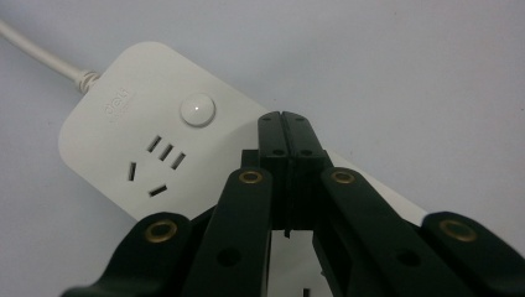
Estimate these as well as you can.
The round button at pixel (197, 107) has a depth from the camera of 11 centimetres.
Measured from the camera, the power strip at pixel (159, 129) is 11 centimetres away.
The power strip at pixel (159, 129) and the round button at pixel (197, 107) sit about 2 centimetres from each other.
